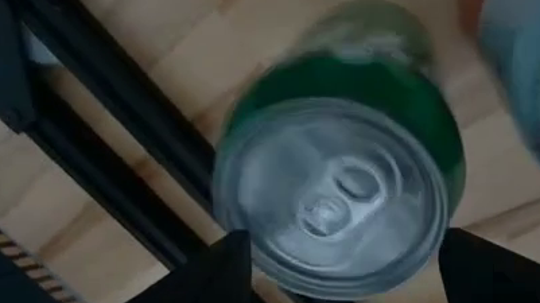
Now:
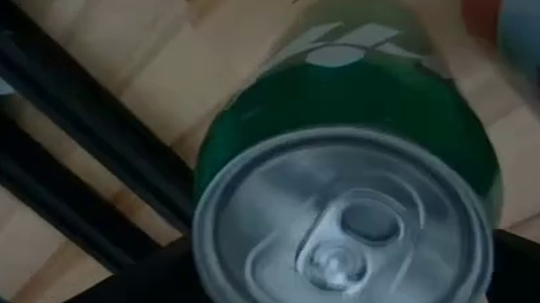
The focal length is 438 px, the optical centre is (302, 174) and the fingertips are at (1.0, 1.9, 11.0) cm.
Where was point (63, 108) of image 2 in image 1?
[100, 79]
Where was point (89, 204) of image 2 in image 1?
[114, 168]
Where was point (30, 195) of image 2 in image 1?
[63, 156]
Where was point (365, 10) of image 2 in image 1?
[378, 15]
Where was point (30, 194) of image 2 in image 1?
[63, 155]
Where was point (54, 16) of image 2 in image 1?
out of view
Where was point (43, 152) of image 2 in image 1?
[77, 119]
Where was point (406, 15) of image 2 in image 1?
[411, 22]
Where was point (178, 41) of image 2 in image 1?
[205, 25]
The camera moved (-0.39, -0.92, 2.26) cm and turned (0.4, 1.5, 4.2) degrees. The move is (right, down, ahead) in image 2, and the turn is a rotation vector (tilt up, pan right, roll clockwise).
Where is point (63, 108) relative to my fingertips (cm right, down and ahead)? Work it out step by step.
Match in image 1: (100, 79)
Lens distortion: small
Corrected for the turn = (100, 79) rotated by (-0.4, -1.5, -4.2) degrees = (80, 97)
Disparity in x = 80 - 63 = 17 px
Pixels from centre = 80 - 302 = -222 px
Depth = (focal length × move right - pixels from centre × move ahead) / disparity = (438 × (-0.39) - (-222) × 2.26) / 17 = (-170.82 - (-501.72)) / 17 = 330.9 / 17 = 19.5 cm
Right of the camera = (x - centre x) × depth / focal length = (63 - 302) × 19.5 / 438 = -10.6 cm
Down from the camera = (y - centre y) × depth / focal length = (108 - 174) × 19.5 / 438 = -2.9 cm
From the fingertips = (right, down, depth) - fingertips = (-10.6, -2.9, 19.5) - (1.0, 1.9, 11.0) = (-11.6, -4.8, 8.5) cm
Between the fingers? no
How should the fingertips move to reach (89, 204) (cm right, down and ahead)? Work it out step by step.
Match in image 1: (114, 168)
Lens distortion: small
Corrected for the turn = (114, 168) rotated by (-0.4, -1.5, -4.2) degrees = (100, 185)
Disparity in y = 185 - 204 = -19 px
Pixels from centre = 185 - 174 = 11 px
Depth = (focal length × move down - pixels from centre × move ahead) / disparity = (438 × (-0.92) - 11 × 2.26) / (-19) = (-402.96 - 24.86) / (-19) = -427.82 / (-19) = 22.5 cm
Right of the camera = (x - centre x) × depth / focal length = (89 - 302) × 22.5 / 438 = -10.9 cm
Down from the camera = (y - centre y) × depth / focal length = (204 - 174) × 22.5 / 438 = 1.5 cm
From the fingertips = (right, down, depth) - fingertips = (-10.9, 1.5, 22.5) - (1.0, 1.9, 11.0) = (-11.9, -0.4, 11.5) cm
Between the fingers? no
